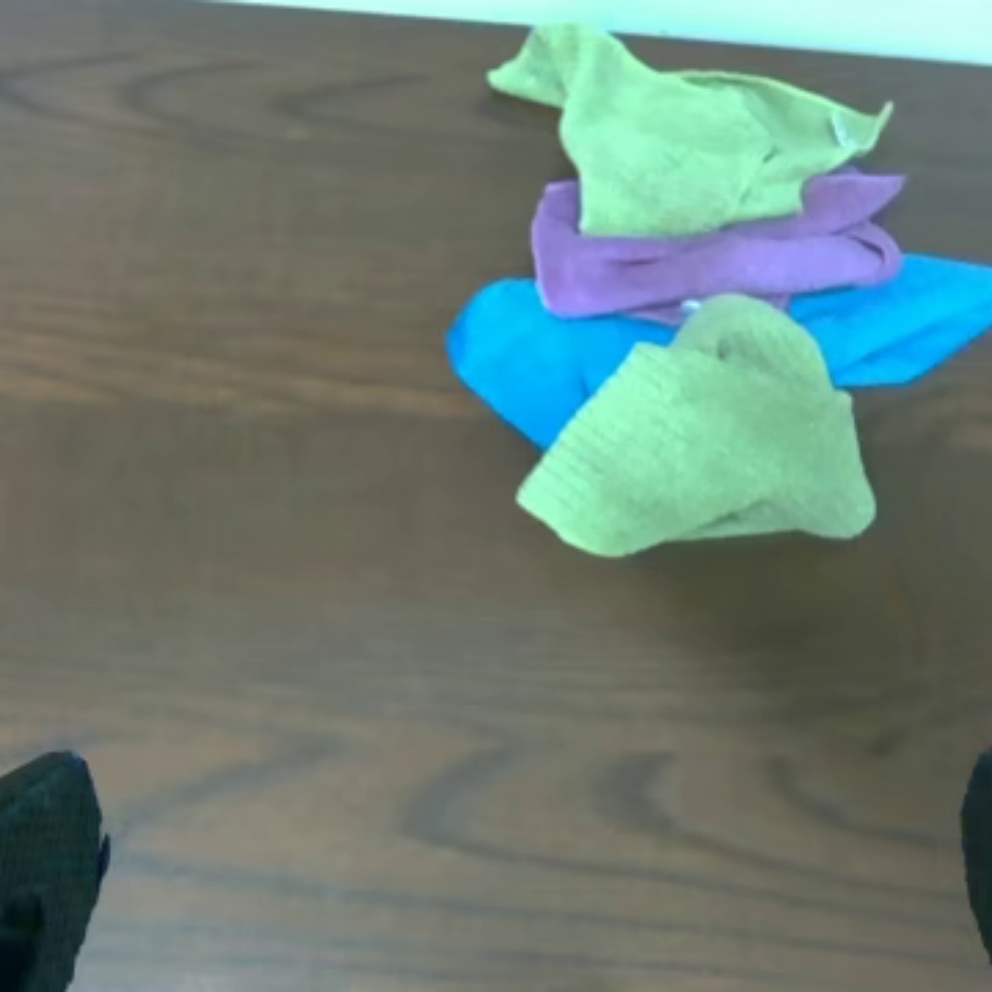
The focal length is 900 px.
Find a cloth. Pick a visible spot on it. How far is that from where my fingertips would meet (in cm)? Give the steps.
Where the fingertips would meet: at (516, 820), depth ≈ 9.5 cm
Cloth: at (706, 450), depth ≈ 41.0 cm
Forward = object depth − fingertip depth = 41.0 − 9.5 = 31.5 cm
Right of the fingertips ≈ 8.6 cm
Down from the fingertips ≈ -5.4 cm
Distance = √(forward² + right² + down²) = √(31.5² + 8.6² + (-5.4)²) = 33.1 cm
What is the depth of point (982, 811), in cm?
9.2
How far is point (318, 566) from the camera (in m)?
0.455
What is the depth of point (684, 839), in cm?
41.1
